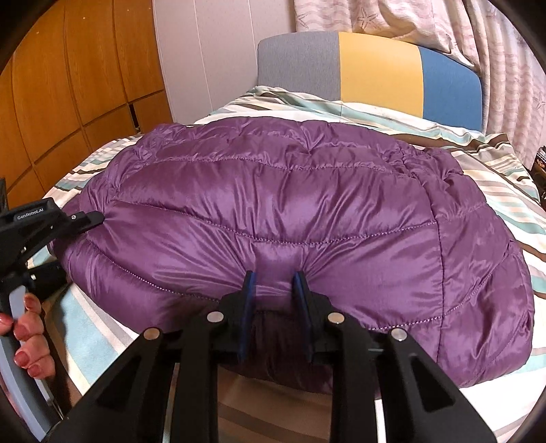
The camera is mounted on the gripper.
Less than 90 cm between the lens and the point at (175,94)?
No.
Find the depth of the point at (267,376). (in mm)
90 mm.
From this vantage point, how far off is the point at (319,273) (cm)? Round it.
11 cm.
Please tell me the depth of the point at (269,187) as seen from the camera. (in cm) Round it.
13 cm.
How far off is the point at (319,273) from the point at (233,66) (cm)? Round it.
145 cm.
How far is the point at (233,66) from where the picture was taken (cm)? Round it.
104 cm.
